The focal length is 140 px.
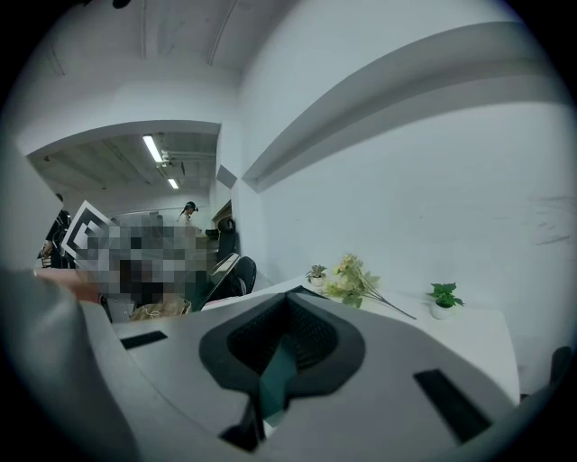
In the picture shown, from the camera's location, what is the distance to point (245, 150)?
1015 millimetres

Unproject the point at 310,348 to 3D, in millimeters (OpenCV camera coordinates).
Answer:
(13, 78, 71)

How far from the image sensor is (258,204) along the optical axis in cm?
124.8

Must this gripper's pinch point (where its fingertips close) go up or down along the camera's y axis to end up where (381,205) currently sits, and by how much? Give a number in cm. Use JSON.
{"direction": "up", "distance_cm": 12.9}

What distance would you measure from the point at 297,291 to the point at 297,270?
0.48 metres

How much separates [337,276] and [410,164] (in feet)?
1.47

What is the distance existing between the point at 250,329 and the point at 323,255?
2.082ft

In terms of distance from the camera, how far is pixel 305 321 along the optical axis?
0.261 feet

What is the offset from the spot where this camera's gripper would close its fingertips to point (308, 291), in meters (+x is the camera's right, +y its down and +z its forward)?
(0.063, 0.140, 0.279)

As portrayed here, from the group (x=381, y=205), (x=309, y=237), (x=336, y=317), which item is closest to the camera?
(x=336, y=317)

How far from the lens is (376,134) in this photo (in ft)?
1.24

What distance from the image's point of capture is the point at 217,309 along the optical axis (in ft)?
0.25

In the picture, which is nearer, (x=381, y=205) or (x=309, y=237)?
(x=381, y=205)

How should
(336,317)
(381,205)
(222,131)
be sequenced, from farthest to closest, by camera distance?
(222,131), (381,205), (336,317)

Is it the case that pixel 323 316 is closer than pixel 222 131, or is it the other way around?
pixel 323 316

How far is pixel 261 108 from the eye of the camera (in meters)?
0.72

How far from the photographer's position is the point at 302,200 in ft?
2.46

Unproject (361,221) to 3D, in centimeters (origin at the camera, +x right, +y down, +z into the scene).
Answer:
(26.8, -2.3, 48.4)

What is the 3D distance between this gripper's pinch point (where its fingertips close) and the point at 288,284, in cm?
52.2

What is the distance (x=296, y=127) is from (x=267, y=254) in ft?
3.36

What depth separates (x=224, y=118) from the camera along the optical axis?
1.08 m

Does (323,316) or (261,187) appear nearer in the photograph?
(323,316)

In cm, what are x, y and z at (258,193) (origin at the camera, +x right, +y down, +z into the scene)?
(-30.0, -32.1, 124.4)

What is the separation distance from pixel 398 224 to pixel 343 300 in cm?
30.2

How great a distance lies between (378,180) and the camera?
408 mm

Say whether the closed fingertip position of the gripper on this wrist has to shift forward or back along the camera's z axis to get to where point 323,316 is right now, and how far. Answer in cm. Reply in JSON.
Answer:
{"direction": "back", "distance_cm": 3.6}

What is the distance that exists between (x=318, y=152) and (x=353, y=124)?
0.21m
